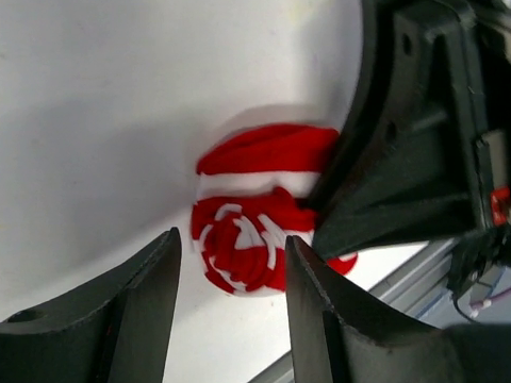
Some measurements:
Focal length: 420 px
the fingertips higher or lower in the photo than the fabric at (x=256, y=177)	lower
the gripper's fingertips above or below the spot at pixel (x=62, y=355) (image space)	above
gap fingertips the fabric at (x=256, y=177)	2.4 inches
